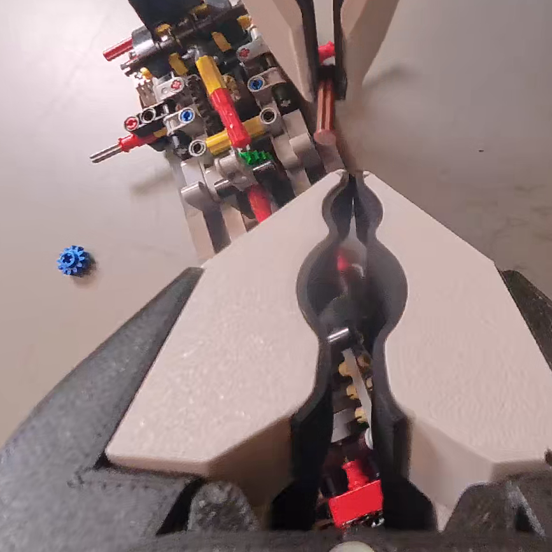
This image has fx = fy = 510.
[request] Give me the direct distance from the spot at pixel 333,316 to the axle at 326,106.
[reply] 66 millimeters
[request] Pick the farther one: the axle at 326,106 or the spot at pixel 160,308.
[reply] The axle at 326,106
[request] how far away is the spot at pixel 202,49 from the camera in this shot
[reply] 203 millimeters
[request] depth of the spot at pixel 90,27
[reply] 279 millimeters
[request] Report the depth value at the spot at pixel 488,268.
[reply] 92 millimeters
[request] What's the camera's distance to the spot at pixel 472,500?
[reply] 60 millimeters
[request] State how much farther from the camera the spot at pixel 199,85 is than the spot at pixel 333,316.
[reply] 57 millimeters
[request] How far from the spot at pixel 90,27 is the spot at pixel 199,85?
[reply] 102 millimeters
